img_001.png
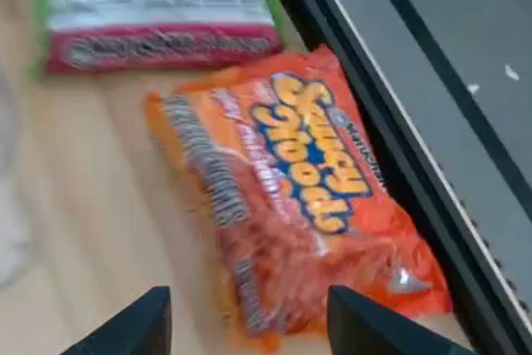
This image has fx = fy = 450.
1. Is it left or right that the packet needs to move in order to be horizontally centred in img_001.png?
Right
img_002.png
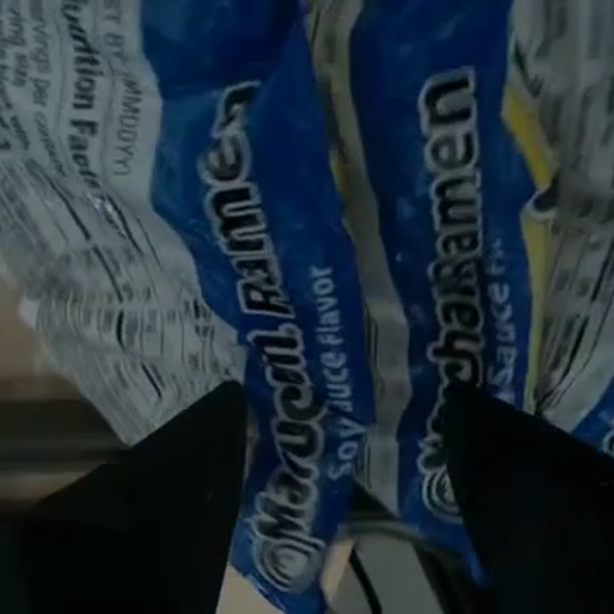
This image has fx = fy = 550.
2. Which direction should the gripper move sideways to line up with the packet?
Left
